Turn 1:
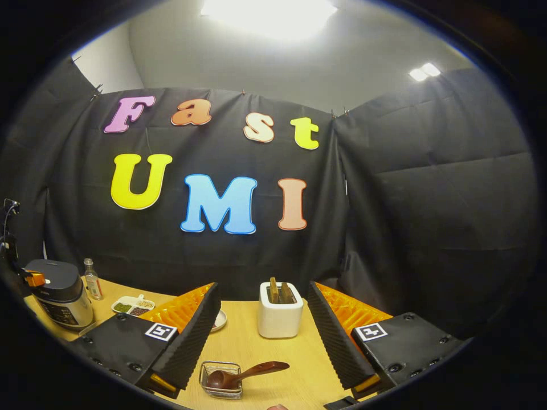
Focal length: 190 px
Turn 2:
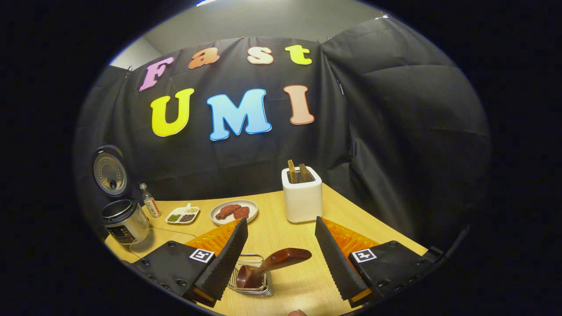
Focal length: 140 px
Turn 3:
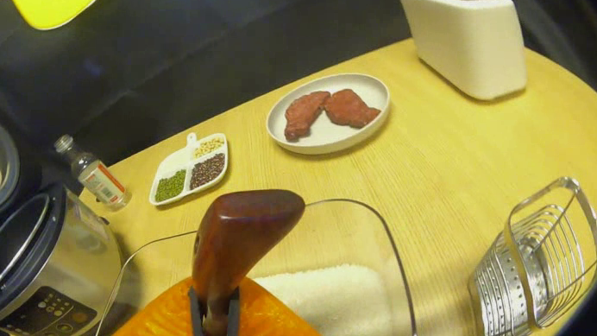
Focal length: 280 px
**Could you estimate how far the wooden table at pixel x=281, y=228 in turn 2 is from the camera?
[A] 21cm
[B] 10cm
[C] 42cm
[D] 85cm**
C

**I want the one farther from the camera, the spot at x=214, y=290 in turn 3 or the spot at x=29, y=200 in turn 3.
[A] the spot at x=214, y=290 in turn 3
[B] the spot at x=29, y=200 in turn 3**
B

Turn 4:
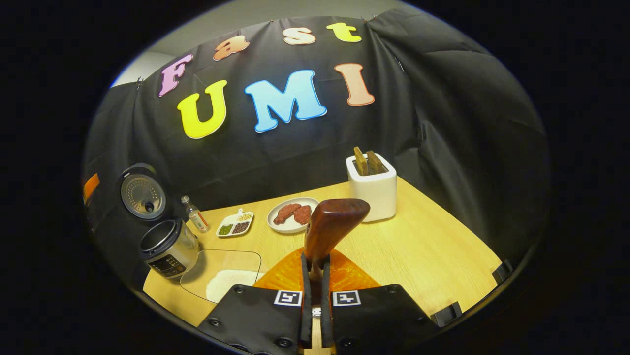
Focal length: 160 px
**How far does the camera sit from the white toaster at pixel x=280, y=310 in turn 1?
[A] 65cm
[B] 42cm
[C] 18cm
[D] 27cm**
B

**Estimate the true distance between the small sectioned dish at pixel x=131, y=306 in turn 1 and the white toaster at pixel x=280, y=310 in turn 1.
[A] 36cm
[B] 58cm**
B

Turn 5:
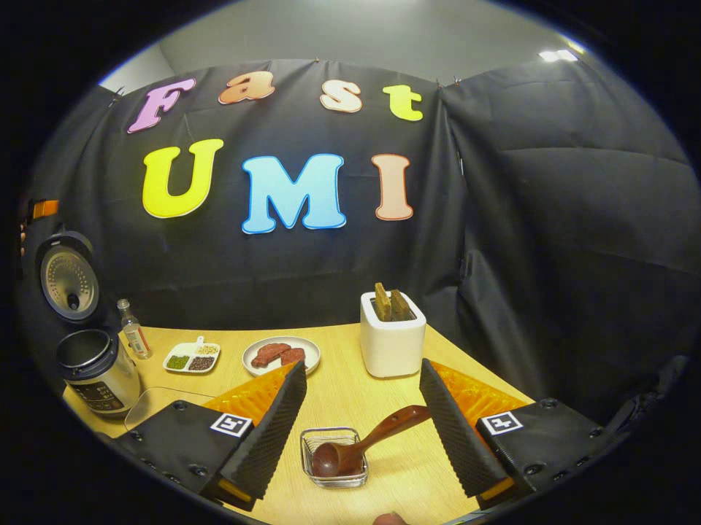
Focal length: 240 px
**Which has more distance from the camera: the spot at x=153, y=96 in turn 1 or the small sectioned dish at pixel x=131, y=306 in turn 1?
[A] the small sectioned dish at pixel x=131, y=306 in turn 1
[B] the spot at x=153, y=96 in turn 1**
B

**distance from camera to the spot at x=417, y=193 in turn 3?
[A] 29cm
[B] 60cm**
A

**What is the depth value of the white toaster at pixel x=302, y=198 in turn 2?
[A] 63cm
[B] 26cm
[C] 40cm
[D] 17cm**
C

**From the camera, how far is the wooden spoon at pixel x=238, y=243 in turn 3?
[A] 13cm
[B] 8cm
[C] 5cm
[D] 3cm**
B

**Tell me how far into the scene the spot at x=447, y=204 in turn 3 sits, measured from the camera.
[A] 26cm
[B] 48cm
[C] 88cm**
A

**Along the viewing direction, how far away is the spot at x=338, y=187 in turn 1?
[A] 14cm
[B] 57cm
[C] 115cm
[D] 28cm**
C

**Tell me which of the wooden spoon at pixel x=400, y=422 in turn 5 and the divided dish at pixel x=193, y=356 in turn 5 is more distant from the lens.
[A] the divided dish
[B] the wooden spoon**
A

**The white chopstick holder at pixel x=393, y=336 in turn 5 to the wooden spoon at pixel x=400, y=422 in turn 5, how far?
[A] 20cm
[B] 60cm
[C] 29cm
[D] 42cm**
C

